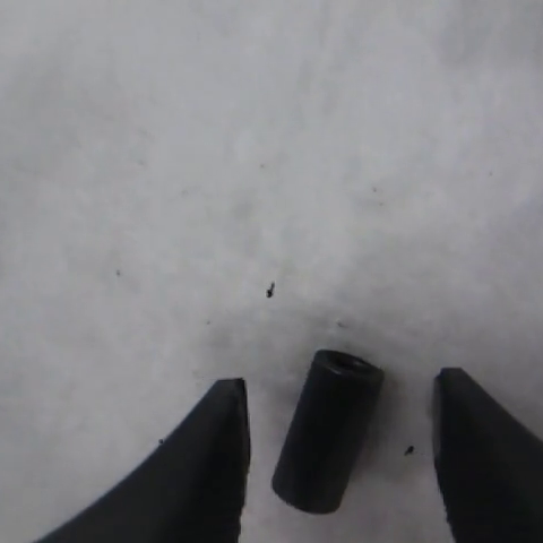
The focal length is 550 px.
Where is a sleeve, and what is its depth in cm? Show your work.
Position in the image: (328, 447)
Opposite edges: (301, 510), (353, 356)
Span in the image = sqrt((353 - 301)^2 + (510 - 356)^2) = 163 px
Physical span: about 3.7 cm
Distance from the camera = focal length * physical span / span in the image = 550 * 3.7 / 163 = 12.5 cm
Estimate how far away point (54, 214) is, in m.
0.15
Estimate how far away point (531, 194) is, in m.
0.14
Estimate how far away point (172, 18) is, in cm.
14.5
